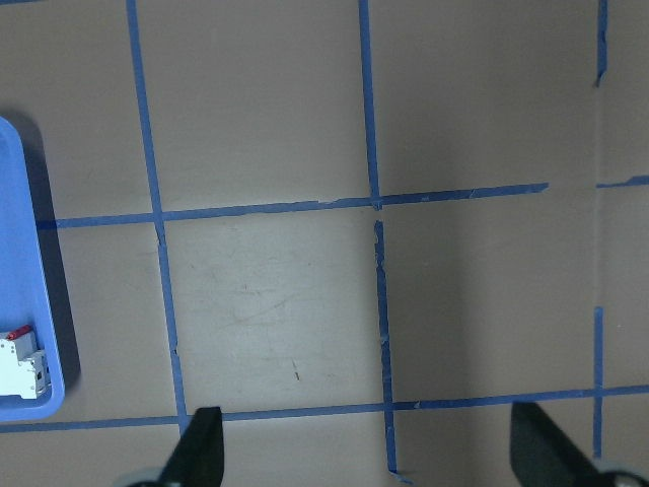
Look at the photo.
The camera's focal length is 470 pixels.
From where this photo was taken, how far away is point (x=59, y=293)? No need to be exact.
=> roughly 53 cm
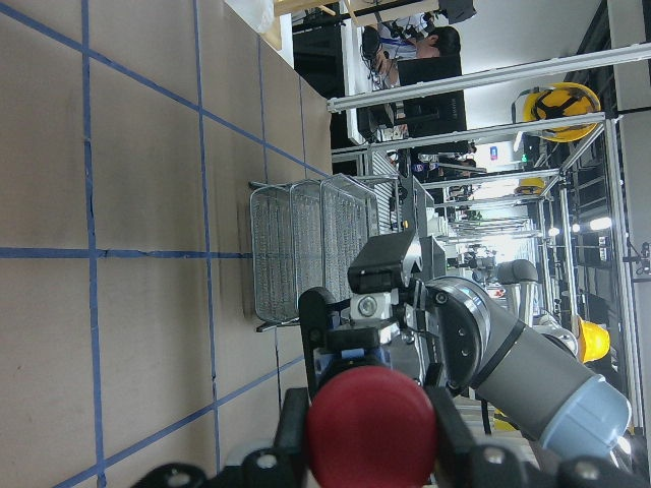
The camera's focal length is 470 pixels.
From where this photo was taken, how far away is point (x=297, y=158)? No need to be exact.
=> roughly 118 cm
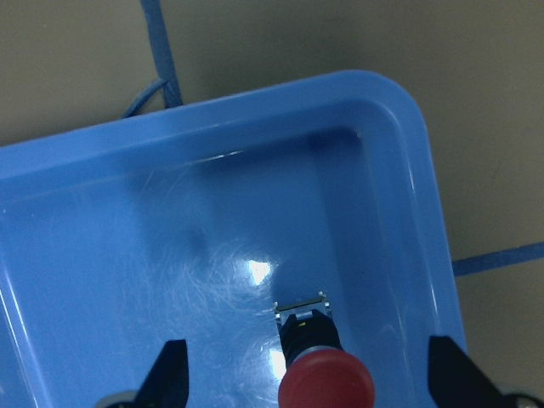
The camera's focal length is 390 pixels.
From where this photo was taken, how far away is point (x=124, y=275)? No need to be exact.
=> roughly 22 cm
